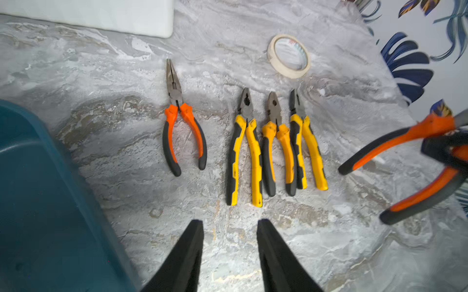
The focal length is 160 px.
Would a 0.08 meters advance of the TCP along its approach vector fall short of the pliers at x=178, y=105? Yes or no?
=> Yes.
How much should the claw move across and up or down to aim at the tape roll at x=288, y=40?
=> 0.128 meters right / 0.105 meters up.
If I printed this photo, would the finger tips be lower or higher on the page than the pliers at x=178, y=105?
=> Lower.
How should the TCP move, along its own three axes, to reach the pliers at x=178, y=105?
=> 0.075 meters left / 0.020 meters up / 0.166 meters forward.
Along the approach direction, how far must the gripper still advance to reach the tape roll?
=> Roughly 0.352 meters.
